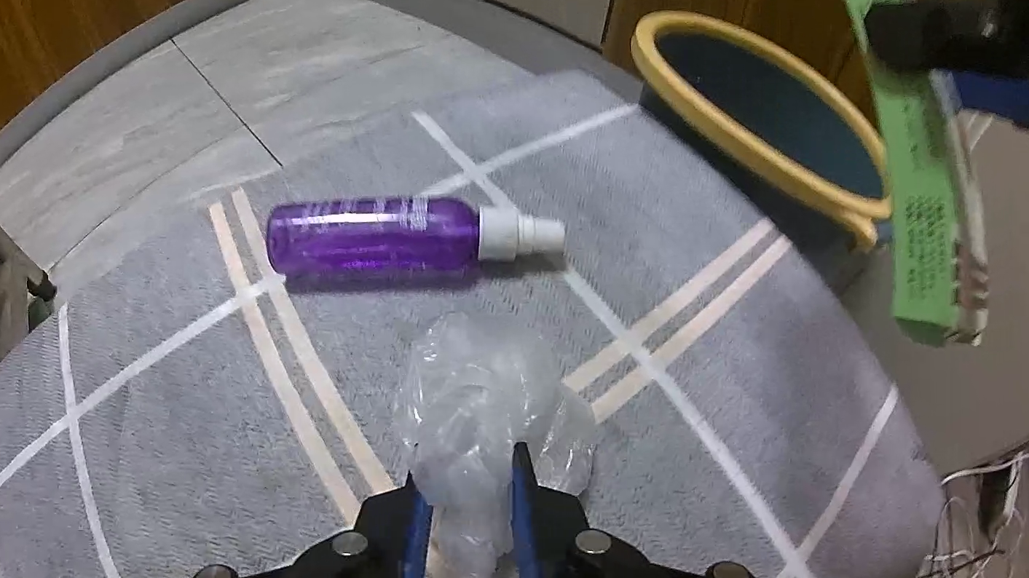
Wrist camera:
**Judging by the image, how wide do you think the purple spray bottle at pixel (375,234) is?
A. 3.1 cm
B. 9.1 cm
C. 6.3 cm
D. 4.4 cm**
A

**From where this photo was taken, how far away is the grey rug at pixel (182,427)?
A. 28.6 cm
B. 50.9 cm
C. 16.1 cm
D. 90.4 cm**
C

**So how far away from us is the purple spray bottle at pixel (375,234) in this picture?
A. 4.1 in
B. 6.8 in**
B

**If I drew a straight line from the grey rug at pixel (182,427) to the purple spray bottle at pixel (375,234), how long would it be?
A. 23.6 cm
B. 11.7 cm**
B

